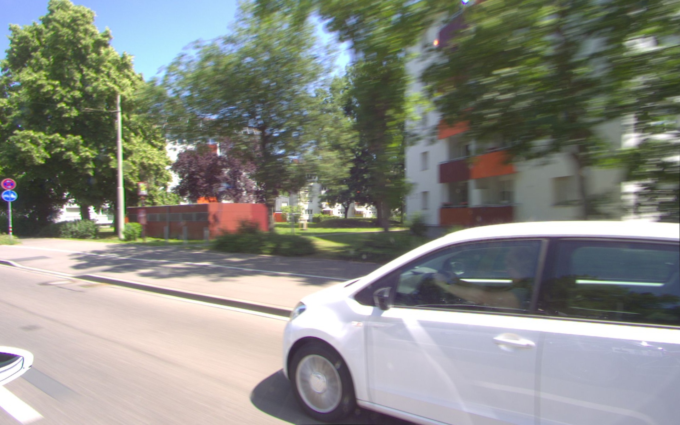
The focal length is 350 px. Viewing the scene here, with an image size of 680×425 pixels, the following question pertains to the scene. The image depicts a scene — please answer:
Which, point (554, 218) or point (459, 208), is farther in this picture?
point (459, 208)

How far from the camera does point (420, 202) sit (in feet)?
80.7

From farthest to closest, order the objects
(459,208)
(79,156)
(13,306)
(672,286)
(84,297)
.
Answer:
1. (79,156)
2. (459,208)
3. (84,297)
4. (13,306)
5. (672,286)

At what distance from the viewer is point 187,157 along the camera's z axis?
39821 mm

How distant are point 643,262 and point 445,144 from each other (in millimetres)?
21251

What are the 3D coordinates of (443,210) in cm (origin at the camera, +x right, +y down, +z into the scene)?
(639, -52, 2157)

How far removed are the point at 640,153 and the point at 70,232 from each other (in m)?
32.2

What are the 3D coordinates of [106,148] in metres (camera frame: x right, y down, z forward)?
(-20.07, -5.76, 29.77)

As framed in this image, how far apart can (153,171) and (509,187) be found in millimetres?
27124

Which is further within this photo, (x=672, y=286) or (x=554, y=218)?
(x=554, y=218)

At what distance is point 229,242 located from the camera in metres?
13.9

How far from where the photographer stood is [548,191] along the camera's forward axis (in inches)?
600

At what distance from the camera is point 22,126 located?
27.1m

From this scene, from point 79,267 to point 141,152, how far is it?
65.7 ft

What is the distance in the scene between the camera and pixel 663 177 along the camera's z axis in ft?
28.0

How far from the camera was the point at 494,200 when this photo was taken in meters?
18.9

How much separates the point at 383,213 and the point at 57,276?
9540 millimetres

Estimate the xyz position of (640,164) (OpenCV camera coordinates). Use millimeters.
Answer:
(7244, -1273, 8395)

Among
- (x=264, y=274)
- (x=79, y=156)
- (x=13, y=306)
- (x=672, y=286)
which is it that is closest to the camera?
(x=672, y=286)

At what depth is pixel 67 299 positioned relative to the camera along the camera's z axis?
22.0ft

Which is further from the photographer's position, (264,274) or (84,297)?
(264,274)

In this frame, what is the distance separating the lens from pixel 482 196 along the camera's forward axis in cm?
1881

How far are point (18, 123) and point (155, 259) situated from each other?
24.1 metres
